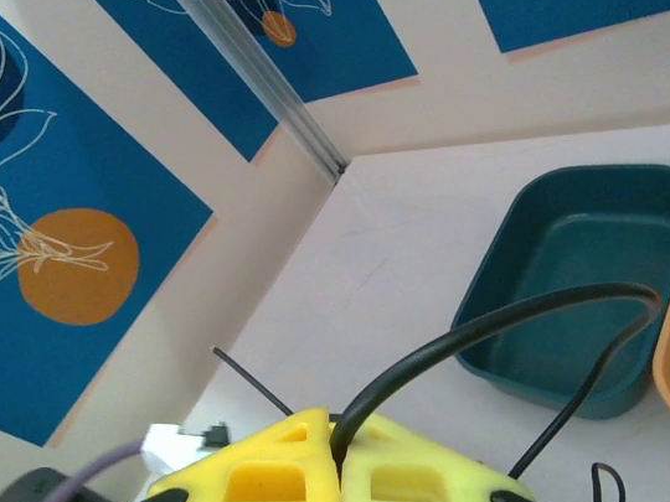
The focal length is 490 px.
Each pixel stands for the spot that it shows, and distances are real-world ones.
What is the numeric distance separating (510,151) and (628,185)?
215 millimetres

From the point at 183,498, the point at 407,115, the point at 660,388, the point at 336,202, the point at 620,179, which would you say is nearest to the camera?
the point at 183,498

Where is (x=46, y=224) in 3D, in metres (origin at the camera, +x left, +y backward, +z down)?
(0.375, -0.628, -0.034)

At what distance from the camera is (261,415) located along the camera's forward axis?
2.050ft

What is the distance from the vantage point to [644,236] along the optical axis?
471 millimetres

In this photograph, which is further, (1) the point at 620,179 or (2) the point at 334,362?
(2) the point at 334,362

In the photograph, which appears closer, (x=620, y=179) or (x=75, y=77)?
(x=620, y=179)

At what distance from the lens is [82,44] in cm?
64.8

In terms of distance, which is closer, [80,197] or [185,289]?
[80,197]

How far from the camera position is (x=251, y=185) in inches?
33.13

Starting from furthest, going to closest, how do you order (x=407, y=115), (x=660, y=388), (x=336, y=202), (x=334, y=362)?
1. (x=336, y=202)
2. (x=407, y=115)
3. (x=334, y=362)
4. (x=660, y=388)

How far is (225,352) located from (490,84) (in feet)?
1.864

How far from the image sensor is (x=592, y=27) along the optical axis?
51.4 cm

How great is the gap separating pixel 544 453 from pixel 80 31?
73.1cm

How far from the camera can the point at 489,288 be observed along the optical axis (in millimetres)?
489

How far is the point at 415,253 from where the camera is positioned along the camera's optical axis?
0.650 m

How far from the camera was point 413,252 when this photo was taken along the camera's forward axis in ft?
2.143

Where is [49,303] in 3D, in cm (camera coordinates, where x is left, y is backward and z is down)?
(37.6, -63.4, 6.9)

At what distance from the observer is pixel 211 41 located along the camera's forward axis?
77.6 centimetres

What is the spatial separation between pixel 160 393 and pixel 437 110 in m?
0.600

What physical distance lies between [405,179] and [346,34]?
228 millimetres

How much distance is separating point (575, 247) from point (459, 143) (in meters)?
0.297

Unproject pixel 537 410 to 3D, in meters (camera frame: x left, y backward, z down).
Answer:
(-0.181, -0.430, 0.143)
